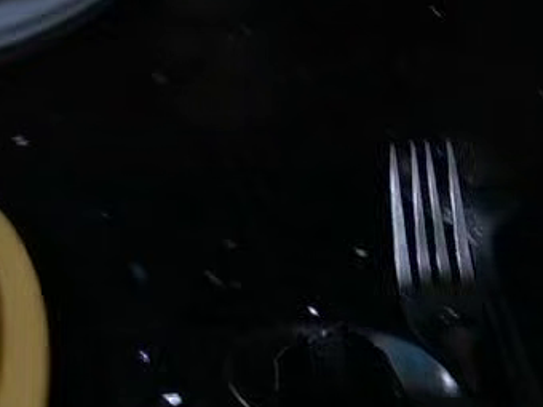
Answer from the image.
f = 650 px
Length of the straight line joining the spot at pixel (484, 256) and the fork at (424, 213)?
Options: 3.8 cm | 2.5 cm

2.5 cm

I want to know how far the spot at pixel (484, 256) is from the camera.
Options: 57.2 cm | 20.2 cm | 34.0 cm | 12.0 cm

20.2 cm

Is the spot at pixel (221, 126) or the fork at (424, 213) the nearer one?
Options: the spot at pixel (221, 126) | the fork at (424, 213)

the fork at (424, 213)

Please compute the straight-line distance between the spot at pixel (475, 214) and the spot at pixel (221, 126).
Options: 10.2 cm | 5.7 cm | 3.2 cm

10.2 cm

Depth of the spot at pixel (192, 8) from the viewer?
Options: 15.6 cm | 32.8 cm | 22.6 cm | 10.7 cm

32.8 cm

Which of the spot at pixel (475, 214) and the spot at pixel (114, 112) is at the front, depth-wise?
Options: the spot at pixel (114, 112) | the spot at pixel (475, 214)

the spot at pixel (475, 214)

